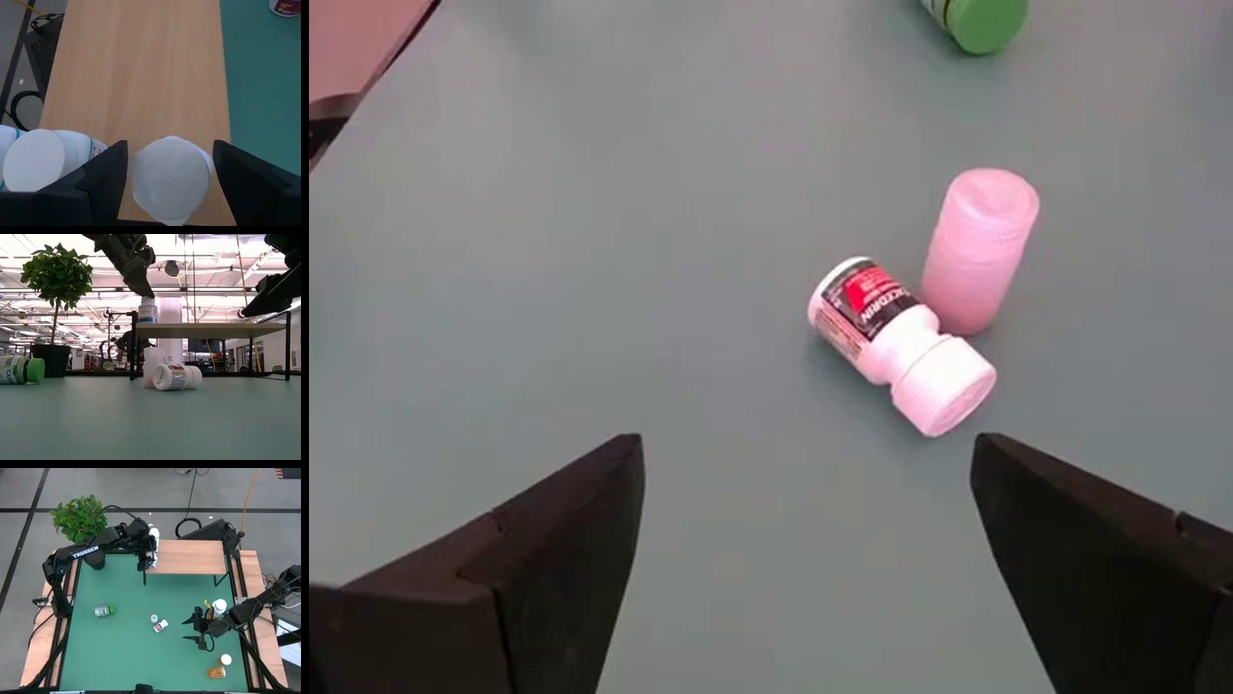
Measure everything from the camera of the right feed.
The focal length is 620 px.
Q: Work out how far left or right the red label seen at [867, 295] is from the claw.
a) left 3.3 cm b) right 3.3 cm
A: b) right 3.3 cm
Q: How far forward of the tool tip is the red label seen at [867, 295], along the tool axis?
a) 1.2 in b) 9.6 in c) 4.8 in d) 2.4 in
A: c) 4.8 in
